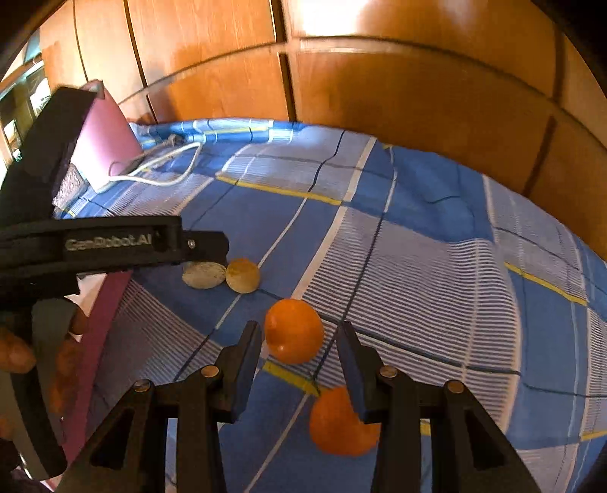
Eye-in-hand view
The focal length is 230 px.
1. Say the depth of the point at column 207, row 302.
16.9 cm.
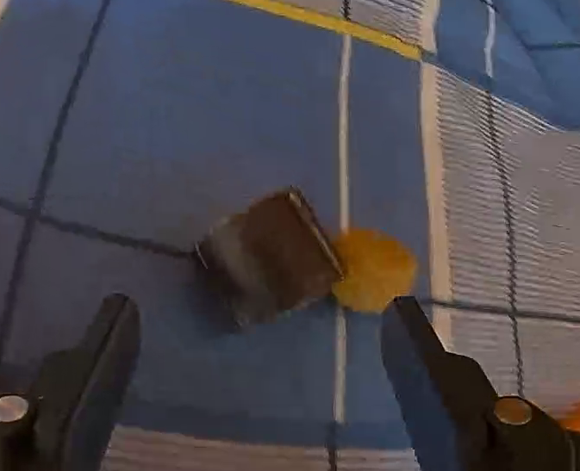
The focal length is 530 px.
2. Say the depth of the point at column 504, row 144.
22.6 cm.
